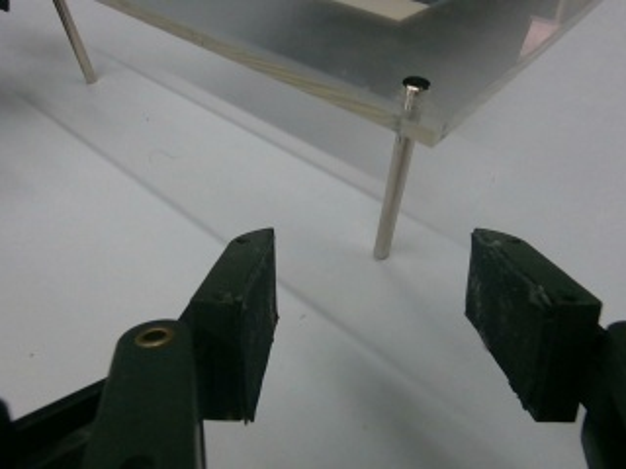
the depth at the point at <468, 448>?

Depth: 12.1 centimeters.

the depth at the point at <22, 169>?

Depth: 21.9 centimeters.

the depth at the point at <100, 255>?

Depth: 18.0 centimeters.

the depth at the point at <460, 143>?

Depth: 19.6 centimeters.

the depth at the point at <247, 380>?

Depth: 7.2 centimeters.

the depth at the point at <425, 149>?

Depth: 19.6 centimeters.

